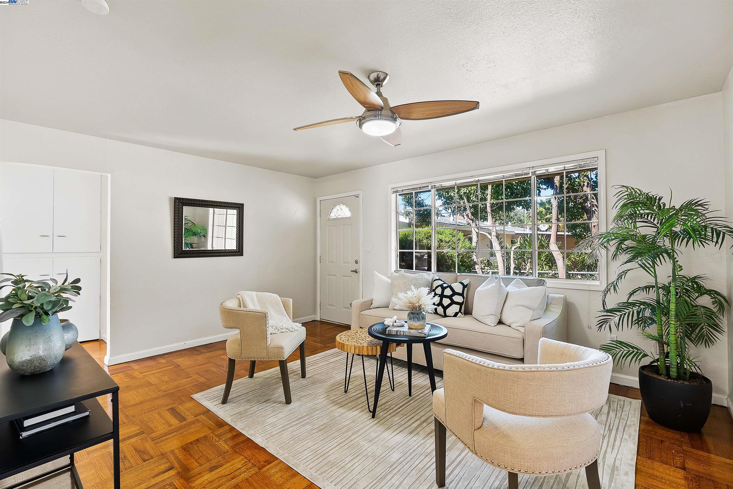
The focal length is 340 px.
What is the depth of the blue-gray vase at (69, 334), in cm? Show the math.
Endpoints: (62, 319), (67, 350)
Physical size ≈ 15.8 cm
Apparent size = √((67 − 62)² + (350 − 319)²) = 31 px
Distance from the camera = focal length × physical size ÷ apparent size = 340 × 15.8 ÷ 31 = 173.3 cm
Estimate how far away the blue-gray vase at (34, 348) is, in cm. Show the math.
Endpoints: (3, 351), (64, 351)
Physical size ≈ 24.7 cm
Apparent size = 64 − 3 = 61 px
Distance from the camera = focal length × physical size ÷ apparent size = 340 × 24.7 ÷ 61 = 137.7 cm
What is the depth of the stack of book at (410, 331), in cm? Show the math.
Endpoints: (386, 331), (430, 330)
Physical size ≈ 32.7 cm
Apparent size = √((430 − 386)² + (331 − 330)²) = 44 px
Distance from the camera = focal length × physical size ÷ apparent size = 340 × 32.7 ÷ 44 = 252.7 cm
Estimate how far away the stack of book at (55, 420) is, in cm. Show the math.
Endpoints: (17, 429), (86, 406)
Physical size ≈ 29.0 cm
Apparent size = √((86 − 17)² + (429 − 406)²) = 73 px
Distance from the camera = focal length × physical size ÷ apparent size = 340 × 29.0 ÷ 73 = 135.1 cm
